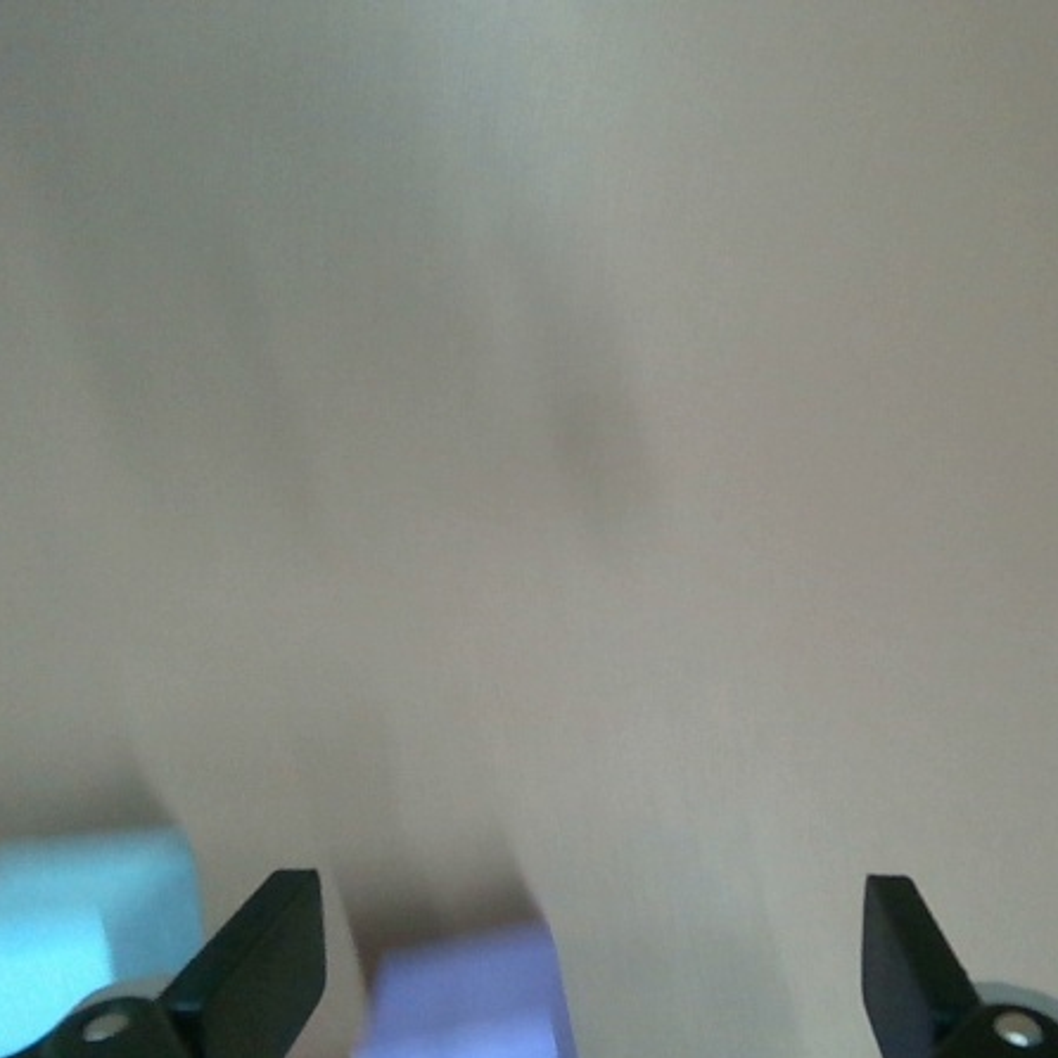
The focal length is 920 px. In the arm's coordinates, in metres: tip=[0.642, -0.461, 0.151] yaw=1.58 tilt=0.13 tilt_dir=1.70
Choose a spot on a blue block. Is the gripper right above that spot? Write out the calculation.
Blue block: pixel (43, 923)
Where the gripper would land: (563, 726)
Error right in the image ≈ -0.148 m
Error up in the image ≈ -0.039 m
Image right, in the arm's axes = (cos(yaw), sin(yaw)) = (cos(1.58), sin(1.58)) = (-0.009, 1.000)
Image up, in the arm's axes = (-sin(yaw), cos(yaw)) = (-1.000, -0.009)
Move = error right × image right + error up × image up = -0.148 × (-0.009, 1.000) + (-0.039) × (-1.000, -0.009) = (0.040, -0.148) m
Target = tip + move = (0.642, -0.461) + (0.040, -0.148) = (0.682, -0.609) m
Distance to move = √(0.040² + (-0.148)²) = 0.153 m
Lined up (within 0.02 m)? 0.153 ≥ 0.02, so no
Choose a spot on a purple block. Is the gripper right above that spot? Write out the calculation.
Purple block: pixel (466, 1054)
Where the gripper would land: (563, 726)
Error right in the image ≈ -0.032 m
Error up in the image ≈ -0.078 m
Image right, in the arm's axes = (cos(yaw), sin(yaw)) = (cos(1.58), sin(1.58)) = (-0.009, 1.000)
Image up, in the arm's axes = (-sin(yaw), cos(yaw)) = (-1.000, -0.009)
Move = error right × image right + error up × image up = -0.032 × (-0.009, 1.000) + (-0.078) × (-1.000, -0.009) = (0.078, -0.031) m
Target = tip + move = (0.642, -0.461) + (0.078, -0.031) = (0.720, -0.492) m
Distance to move = √(0.078² + (-0.031)²) = 0.084 m
Lined up (within 0.02 m)? 0.084 ≥ 0.02, so no
